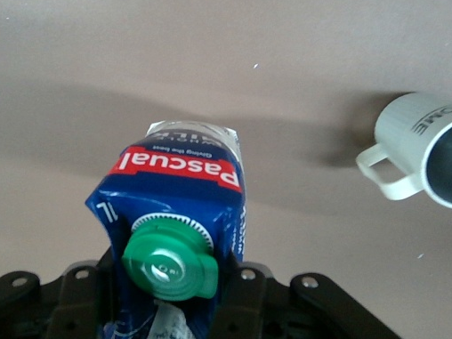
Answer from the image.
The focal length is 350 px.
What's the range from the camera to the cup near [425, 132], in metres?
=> Approximately 0.272 m.
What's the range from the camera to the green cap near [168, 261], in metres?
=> Approximately 0.117 m.
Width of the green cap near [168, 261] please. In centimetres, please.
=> Approximately 3.3 cm.
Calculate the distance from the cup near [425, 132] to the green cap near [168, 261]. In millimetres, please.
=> Approximately 251 mm.
